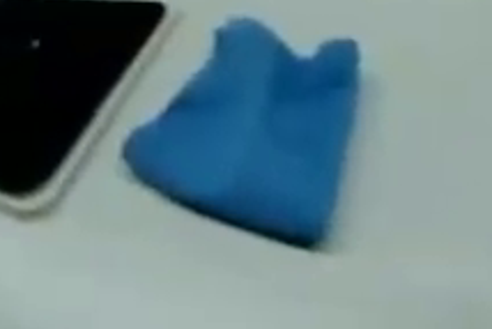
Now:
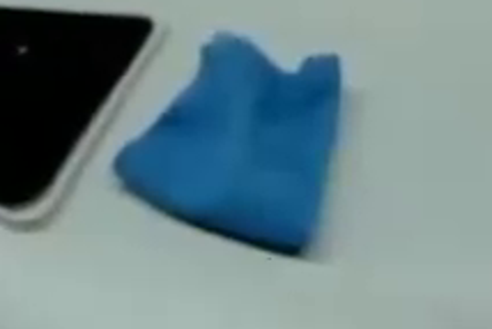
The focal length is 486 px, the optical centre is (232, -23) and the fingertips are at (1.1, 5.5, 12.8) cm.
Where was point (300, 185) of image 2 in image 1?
[314, 174]
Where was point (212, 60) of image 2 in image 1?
[226, 46]
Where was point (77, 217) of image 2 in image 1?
[83, 205]
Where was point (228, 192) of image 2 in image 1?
[240, 180]
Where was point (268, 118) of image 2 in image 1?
[283, 104]
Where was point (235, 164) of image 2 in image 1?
[248, 151]
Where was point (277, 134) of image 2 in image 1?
[291, 121]
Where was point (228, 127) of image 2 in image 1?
[242, 113]
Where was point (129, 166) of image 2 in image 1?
[138, 153]
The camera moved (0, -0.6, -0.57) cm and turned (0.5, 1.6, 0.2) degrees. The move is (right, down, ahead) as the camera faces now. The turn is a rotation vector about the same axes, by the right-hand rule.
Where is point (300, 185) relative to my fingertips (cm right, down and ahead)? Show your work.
Same point in image 1: (314, 174)
Lens distortion: too large to triangulate
Depth by eye ≈ 18.0 cm
Right of the camera ≈ 2.7 cm
Down from the camera ≈ 8.3 cm
From the fingertips = (right, down, depth) − fingertips = (2.7, 8.3, 18.0) − (1.1, 5.5, 12.8) = (1.6, 2.8, 5.2) cm
Would the fingertips close on that exact spot? no
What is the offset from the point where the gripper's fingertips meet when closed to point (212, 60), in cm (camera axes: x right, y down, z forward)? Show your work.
Same point in image 1: (226, 46)
Lens distortion: small
With the camera's turn undone = (226, 46) rotated by (-0.5, -1.6, -0.2) degrees = (213, 50)
Disparity in y = 50 − 60 = -10 px
Pixels from centre = 50 − (-23) = 73 px
Depth = (focal length × move down − pixels from centre × move ahead) / disparity = (486 × (-0.6) − 73 × (-0.57)) / (-10) = (-291.6 − (-41.61)) / (-10) = -249.99 / (-10) = 25.0 cm
Right of the camera = (x − centre x) × depth / focal length = (212 − 232) × 25.0 / 486 = -1.0 cm
Down from the camera = (y − centre y) × depth / focal length = (60 − (-23)) × 25.0 / 486 = 4.3 cm
From the fingertips = (right, down, depth) − fingertips = (-1.0, 4.3, 25.0) − (1.1, 5.5, 12.8) = (-2.1, -1.2, 12.2) cm
Would the fingertips close on that exact spot? no
